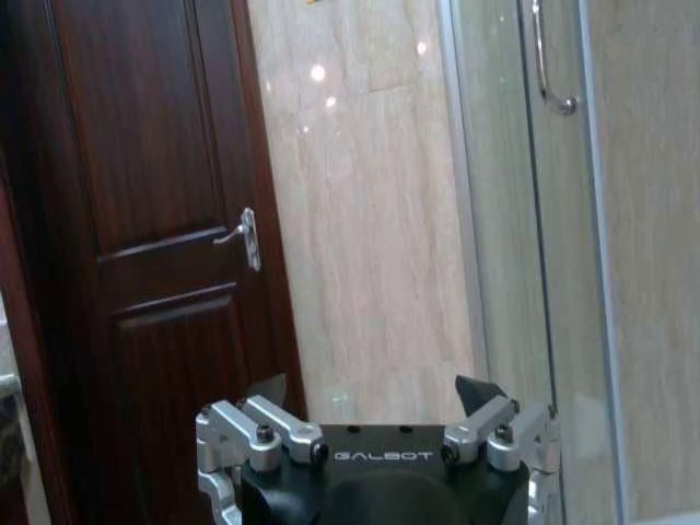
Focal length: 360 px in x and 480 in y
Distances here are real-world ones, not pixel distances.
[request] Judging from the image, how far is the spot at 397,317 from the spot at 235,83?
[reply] Approx. 0.729 meters.
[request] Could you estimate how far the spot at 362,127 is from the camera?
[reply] Approx. 1.009 meters.
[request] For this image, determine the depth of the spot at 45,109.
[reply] Approx. 1.110 meters.
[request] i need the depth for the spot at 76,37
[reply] Approx. 1.094 meters.
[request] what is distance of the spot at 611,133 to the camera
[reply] Approx. 1.001 meters.
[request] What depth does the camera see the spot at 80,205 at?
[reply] Approx. 1.131 meters.
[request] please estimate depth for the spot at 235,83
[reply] Approx. 1.098 meters.
